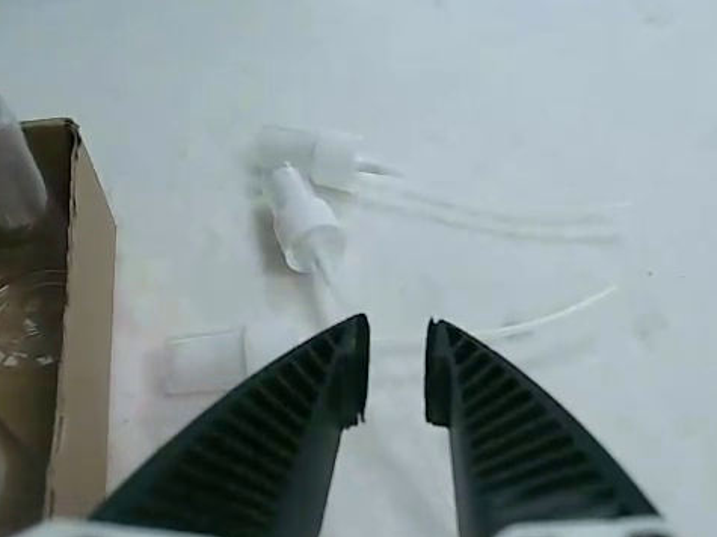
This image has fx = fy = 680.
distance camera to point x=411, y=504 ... 7.9 inches
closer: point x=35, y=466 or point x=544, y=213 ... point x=35, y=466
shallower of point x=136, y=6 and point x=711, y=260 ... point x=711, y=260
